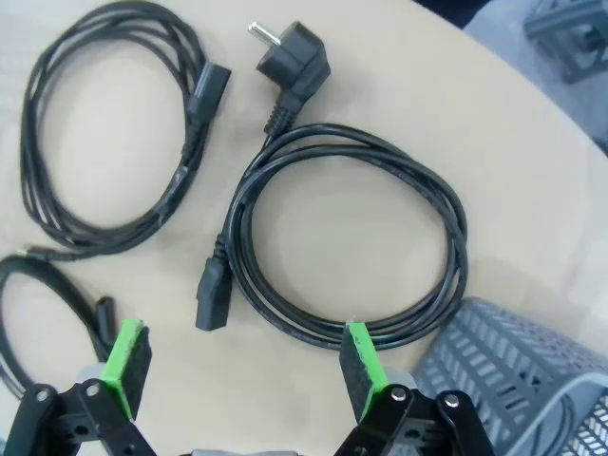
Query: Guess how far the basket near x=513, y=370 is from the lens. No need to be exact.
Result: 6in.
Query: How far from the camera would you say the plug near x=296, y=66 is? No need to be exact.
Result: 7in.
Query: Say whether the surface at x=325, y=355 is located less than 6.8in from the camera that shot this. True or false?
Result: False.
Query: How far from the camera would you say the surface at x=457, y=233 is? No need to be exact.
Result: 8in.
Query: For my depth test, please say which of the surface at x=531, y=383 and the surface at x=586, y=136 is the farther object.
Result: The surface at x=586, y=136.
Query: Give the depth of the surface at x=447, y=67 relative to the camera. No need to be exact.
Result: 8in.
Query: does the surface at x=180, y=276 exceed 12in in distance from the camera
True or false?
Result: False.
